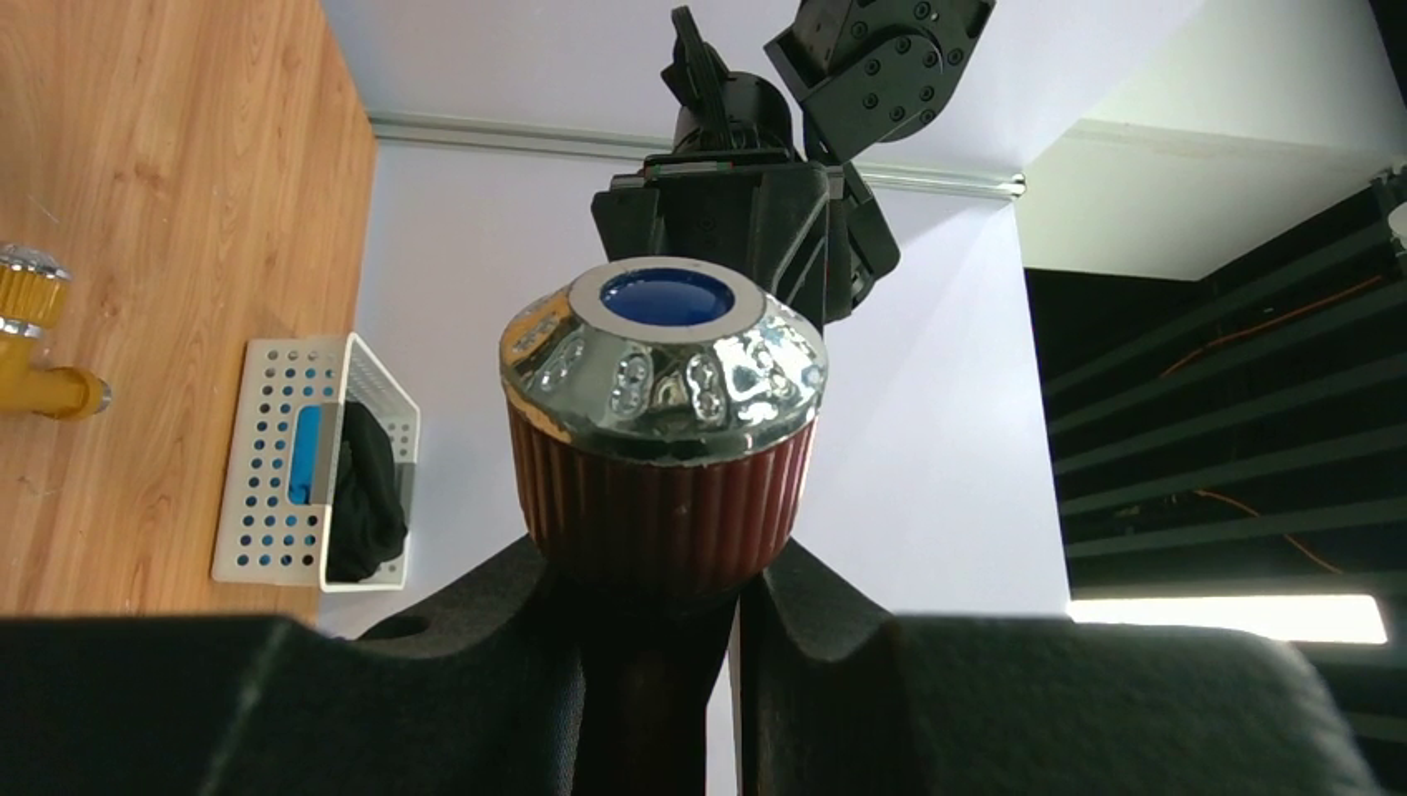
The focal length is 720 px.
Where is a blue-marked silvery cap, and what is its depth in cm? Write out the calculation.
Position in the image: (666, 299)
Opposite edges: (501, 360), (825, 360)
Size in the image = 825 − 501 = 324 px
Real size ≈ 3.8 cm
Distance from the camera = focal length × real size / size in the image = 720 × 3.8 / 324 = 8.4 cm
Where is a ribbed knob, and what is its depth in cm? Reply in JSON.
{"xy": [664, 483], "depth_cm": 7.5}
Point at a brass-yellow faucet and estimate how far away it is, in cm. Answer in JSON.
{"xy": [37, 388], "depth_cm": 32.5}
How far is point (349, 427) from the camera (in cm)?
69.7
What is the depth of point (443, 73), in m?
0.856
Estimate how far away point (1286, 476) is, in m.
1.860
